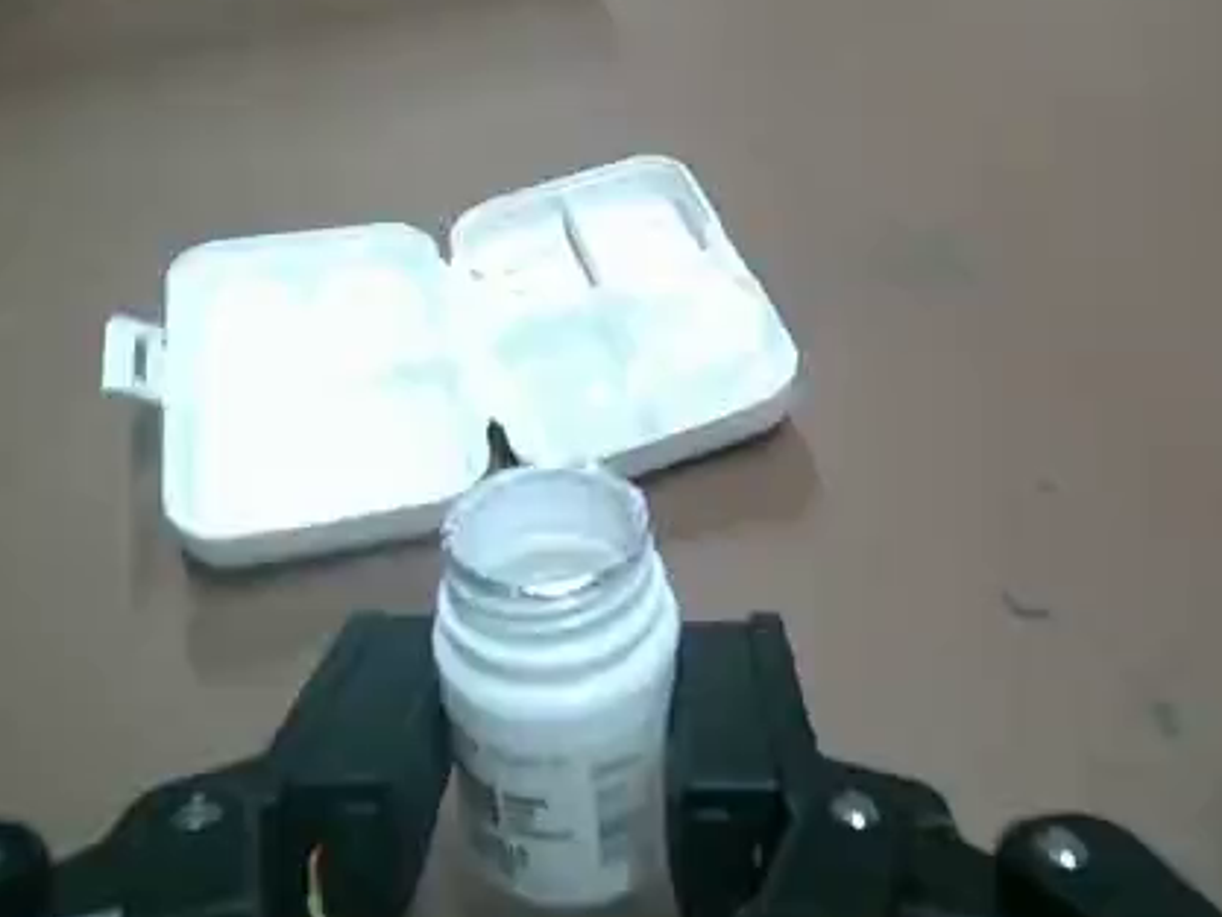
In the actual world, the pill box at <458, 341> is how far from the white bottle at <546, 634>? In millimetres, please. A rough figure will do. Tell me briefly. The distance is about 186mm.
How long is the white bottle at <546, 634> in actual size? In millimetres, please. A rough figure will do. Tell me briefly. That's around 55mm.
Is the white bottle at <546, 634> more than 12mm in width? Yes
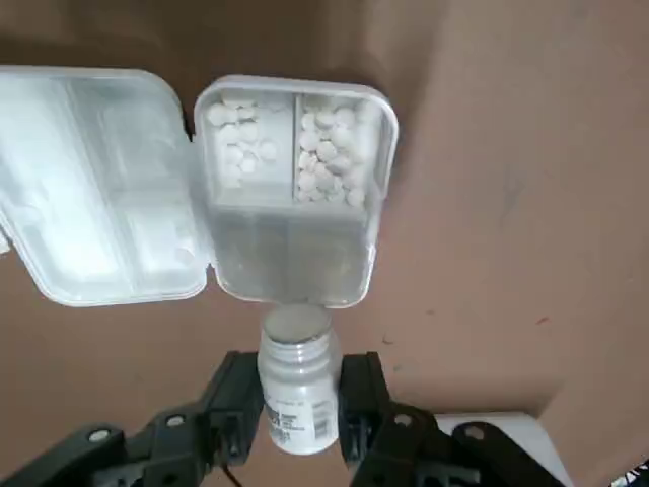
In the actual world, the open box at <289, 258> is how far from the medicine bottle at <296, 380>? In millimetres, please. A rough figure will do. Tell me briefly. The distance is about 74mm.
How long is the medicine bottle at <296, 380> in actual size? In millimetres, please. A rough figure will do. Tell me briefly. That's around 53mm.
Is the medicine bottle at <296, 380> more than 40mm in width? No
